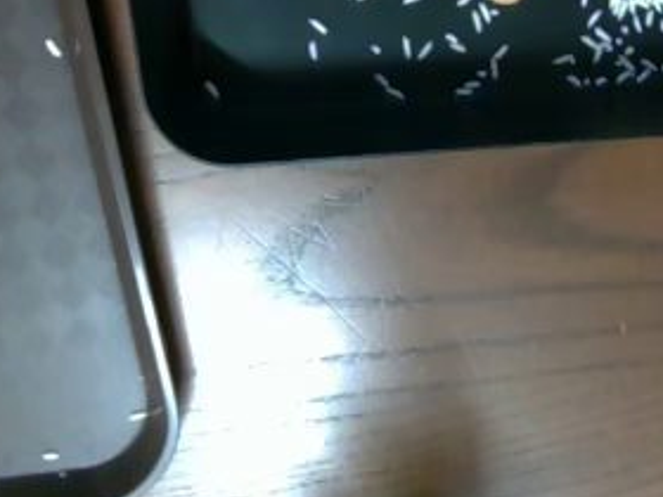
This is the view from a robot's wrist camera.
Pixel x=91, y=434 is how far from the camera?
Around 317 mm.
How far from the camera would you say pixel x=126, y=448 is?
Around 318 mm.
What's the 3D distance pixel x=126, y=448 to pixel x=465, y=341?
Around 144 mm.
What's the length of the vector from pixel x=91, y=434 to pixel x=311, y=181?
Around 139 mm.
Is pixel x=192, y=76 nearer the camera than pixel x=465, y=341, or is it the reverse?
Pixel x=192, y=76.
Tell me the distance from the viewpoint to pixel x=311, y=181.
Around 282 mm.
How far from the camera would you say pixel x=488, y=221 is?
Around 287 mm.
How far into the scene is pixel x=117, y=95, counting from the camera?
Around 269 mm.
